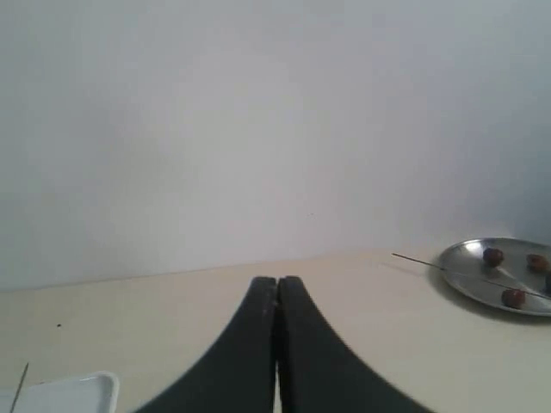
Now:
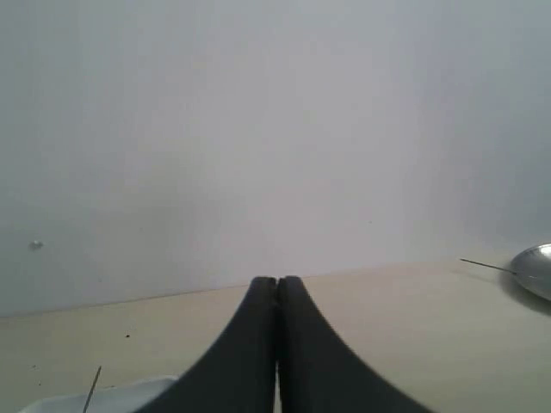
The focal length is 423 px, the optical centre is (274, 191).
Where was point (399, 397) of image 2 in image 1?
on the gripper
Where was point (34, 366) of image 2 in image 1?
out of view
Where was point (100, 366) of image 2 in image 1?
[27, 362]
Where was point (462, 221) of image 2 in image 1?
[398, 215]
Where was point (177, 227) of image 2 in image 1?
[115, 213]
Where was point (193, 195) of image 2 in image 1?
[133, 181]
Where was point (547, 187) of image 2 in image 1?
[476, 186]
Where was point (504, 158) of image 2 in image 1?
[439, 158]
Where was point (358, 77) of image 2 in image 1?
[308, 71]
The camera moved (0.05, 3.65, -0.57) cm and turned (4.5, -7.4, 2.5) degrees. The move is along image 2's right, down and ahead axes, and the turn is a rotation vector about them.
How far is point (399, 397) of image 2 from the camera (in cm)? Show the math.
Match in image 1: it moves with the camera, so can't triangulate
Depth ≈ 6.5 cm
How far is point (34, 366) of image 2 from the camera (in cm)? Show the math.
Match in image 1: out of view, so can't triangulate
Depth ≈ 55.2 cm
